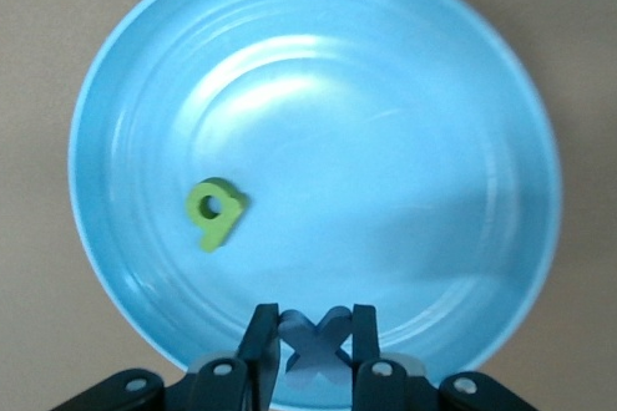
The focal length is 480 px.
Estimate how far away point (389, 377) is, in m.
0.114
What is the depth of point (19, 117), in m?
0.229
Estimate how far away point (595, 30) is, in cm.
18.5
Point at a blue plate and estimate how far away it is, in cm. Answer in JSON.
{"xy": [317, 76], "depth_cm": 20.0}
